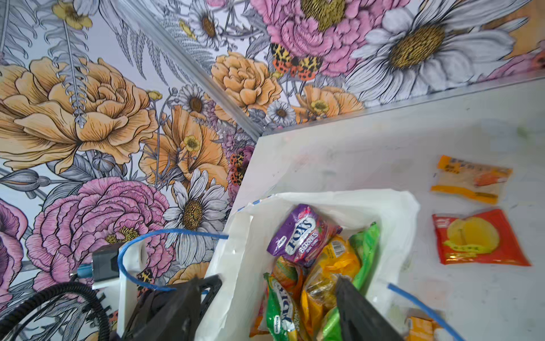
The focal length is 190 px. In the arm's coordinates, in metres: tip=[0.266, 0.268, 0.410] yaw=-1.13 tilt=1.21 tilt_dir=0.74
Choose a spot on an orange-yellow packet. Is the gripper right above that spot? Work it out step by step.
Orange-yellow packet: at (339, 259)
Spot straight below the gripper: (397, 319)
Gap right in the image: about -0.051 m
Gap up in the image: about 0.086 m
Image right, in the arm's axes = (cos(yaw), sin(yaw)) = (cos(-1.13), sin(-1.13)) = (0.427, -0.904)
Image up, in the arm's axes = (-sin(yaw), cos(yaw)) = (0.904, 0.427)
Move = gap right * image right + gap up * image up = -0.051 * (0.427, -0.904) + 0.086 * (0.904, 0.427) = (0.056, 0.083) m
Goal = tip + move = (0.266, 0.268) + (0.056, 0.083) = (0.322, 0.351) m
Length of the move = sqrt(0.056^2 + 0.083^2) = 0.100 m
Lined up (within 0.02 m)? 0.100 >= 0.02, so no
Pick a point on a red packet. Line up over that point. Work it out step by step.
Red packet: at (477, 236)
Spot straight below the gripper: (397, 319)
Gap right in the image: about 0.162 m
Gap up in the image: about 0.104 m
Image right, in the arm's axes = (cos(yaw), sin(yaw)) = (cos(-1.13), sin(-1.13)) = (0.427, -0.904)
Image up, in the arm's axes = (-sin(yaw), cos(yaw)) = (0.904, 0.427)
Move = gap right * image right + gap up * image up = 0.162 * (0.427, -0.904) + 0.104 * (0.904, 0.427) = (0.163, -0.102) m
Goal = tip + move = (0.266, 0.268) + (0.163, -0.102) = (0.429, 0.166) m
Length of the move = sqrt(0.163^2 + (-0.102)^2) = 0.192 m
Lined up before moving (within 0.02 m)? 0.192 >= 0.02, so no
